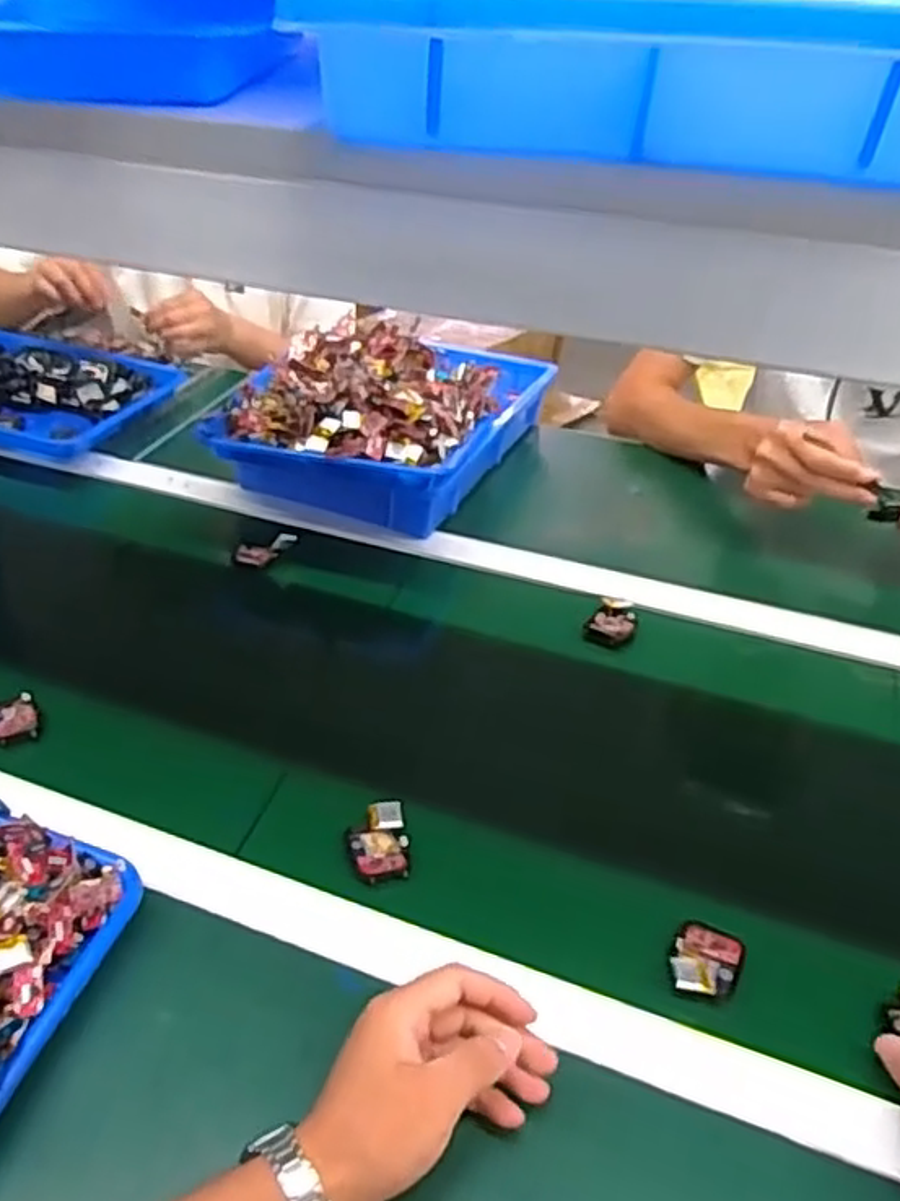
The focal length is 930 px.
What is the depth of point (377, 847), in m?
0.602
